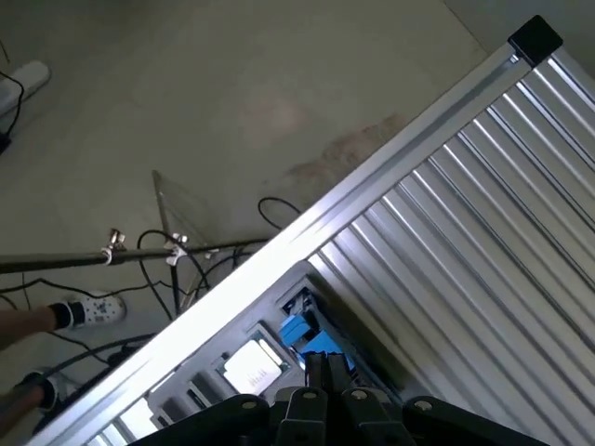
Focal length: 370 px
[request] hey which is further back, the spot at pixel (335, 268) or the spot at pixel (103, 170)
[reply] spot at pixel (103, 170)
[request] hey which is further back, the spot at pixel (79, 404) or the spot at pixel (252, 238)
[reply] spot at pixel (252, 238)
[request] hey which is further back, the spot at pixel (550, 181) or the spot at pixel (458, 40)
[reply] spot at pixel (458, 40)
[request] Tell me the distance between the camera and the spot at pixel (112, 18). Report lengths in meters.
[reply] 1.31
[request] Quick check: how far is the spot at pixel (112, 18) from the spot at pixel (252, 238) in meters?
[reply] 0.96
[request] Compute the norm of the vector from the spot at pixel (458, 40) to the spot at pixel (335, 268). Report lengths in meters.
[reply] 1.21
